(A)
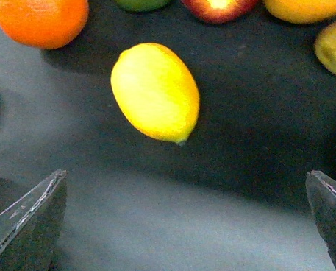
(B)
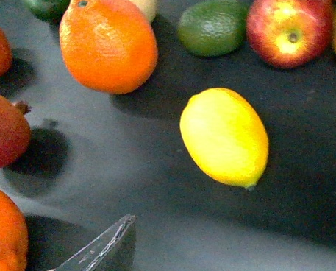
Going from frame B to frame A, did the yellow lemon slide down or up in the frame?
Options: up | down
up
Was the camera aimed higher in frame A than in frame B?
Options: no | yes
no
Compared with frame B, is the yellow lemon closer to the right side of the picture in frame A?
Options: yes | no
no
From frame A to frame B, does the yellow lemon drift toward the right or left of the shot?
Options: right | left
right
